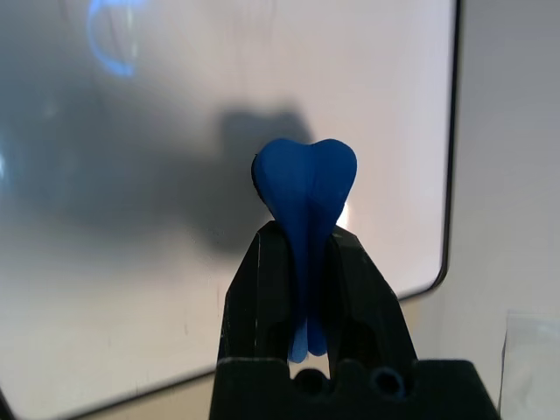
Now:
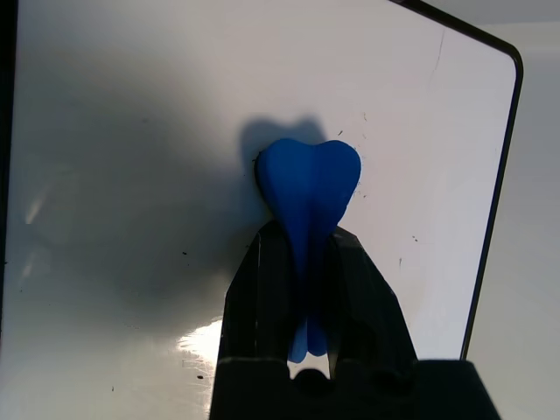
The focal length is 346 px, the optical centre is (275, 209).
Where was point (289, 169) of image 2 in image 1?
moved
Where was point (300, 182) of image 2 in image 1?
moved
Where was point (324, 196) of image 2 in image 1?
moved
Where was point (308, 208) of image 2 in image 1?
moved
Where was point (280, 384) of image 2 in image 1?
on the gripper
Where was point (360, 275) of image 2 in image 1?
on the gripper
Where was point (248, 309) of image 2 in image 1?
on the gripper
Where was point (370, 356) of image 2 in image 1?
on the gripper
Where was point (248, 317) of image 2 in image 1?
on the gripper
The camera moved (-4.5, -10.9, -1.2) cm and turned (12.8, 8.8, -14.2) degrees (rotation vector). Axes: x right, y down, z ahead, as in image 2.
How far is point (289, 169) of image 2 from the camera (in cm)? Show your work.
In image 1: it moved, so can't triangulate
Depth ~ 11.0 cm
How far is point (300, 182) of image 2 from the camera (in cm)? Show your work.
In image 1: it moved, so can't triangulate
Depth ~ 11.0 cm
